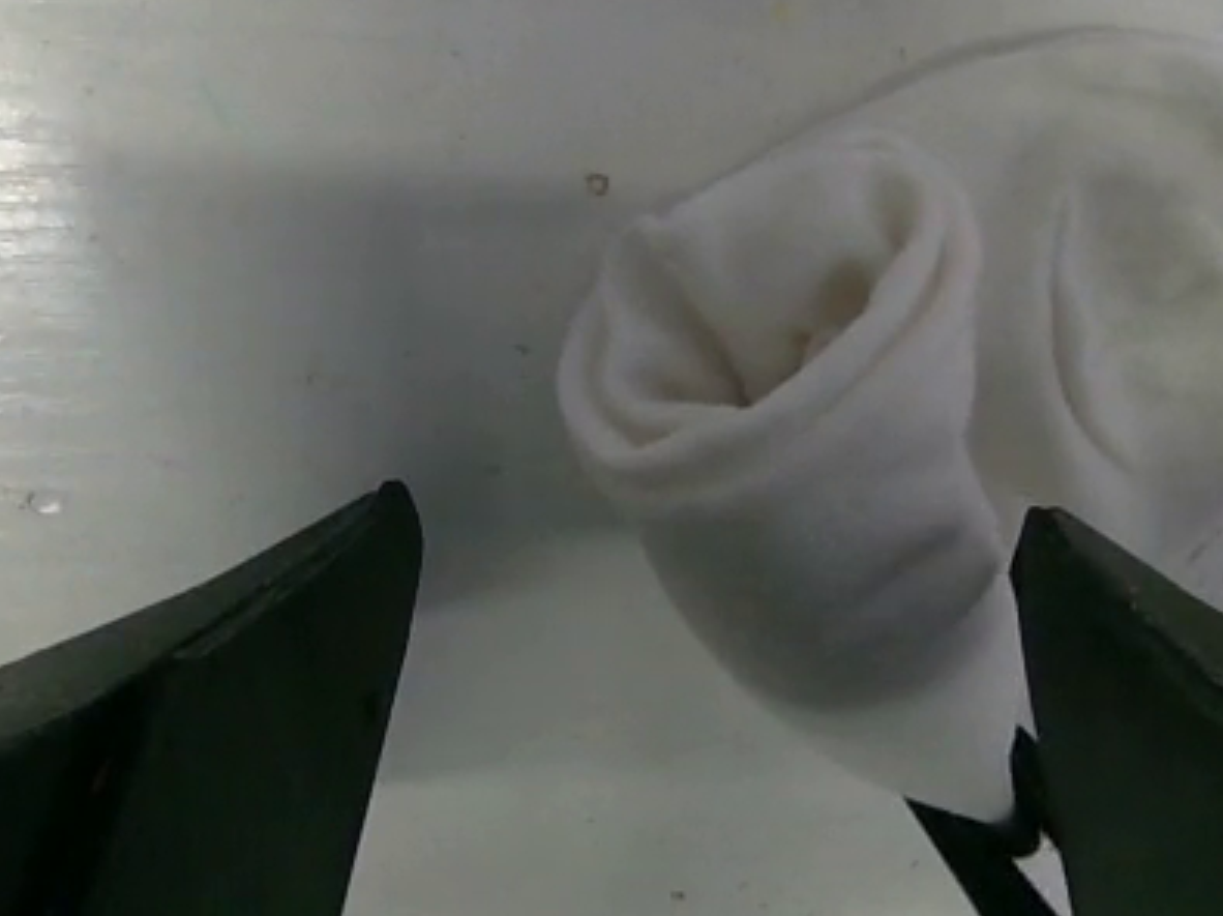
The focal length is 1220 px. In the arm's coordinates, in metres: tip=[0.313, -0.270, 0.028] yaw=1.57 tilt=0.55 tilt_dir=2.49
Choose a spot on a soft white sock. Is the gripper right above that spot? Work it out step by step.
Soft white sock: at (765, 377)
Where the gripper would land: (717, 527)
Gap right in the image ≈ 0.010 m
Gap up in the image ≈ 0.015 m
Image right, in the arm's axes = (cos(yaw), sin(yaw)) = (cos(1.57), sin(1.57)) = (0.001, 1.000)
Image up, in the arm's axes = (-sin(yaw), cos(yaw)) = (-1.000, 0.001)
Move = gap right × image right + gap up × image up = 0.010 × (0.001, 1.000) + 0.015 × (-1.000, 0.001) = (-0.015, 0.010) m
Target = tip + move = (0.313, -0.270) + (-0.015, 0.010) = (0.298, -0.260) m
Length of the move = √((-0.015)² + 0.010²) = 0.018 m
Lined up (within 0.02 m)? 0.018 < 0.02, so yes
